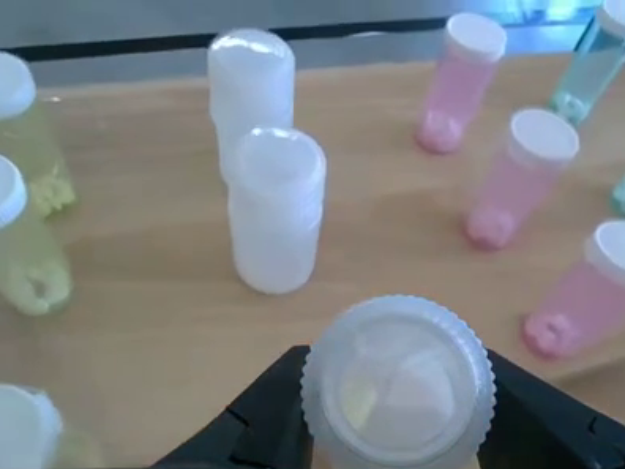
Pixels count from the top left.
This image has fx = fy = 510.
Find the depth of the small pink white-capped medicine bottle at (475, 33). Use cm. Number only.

21.4

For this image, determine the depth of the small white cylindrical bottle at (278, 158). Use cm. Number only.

16.3

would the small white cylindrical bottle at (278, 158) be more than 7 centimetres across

no

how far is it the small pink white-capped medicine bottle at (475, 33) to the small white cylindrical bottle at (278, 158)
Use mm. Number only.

112

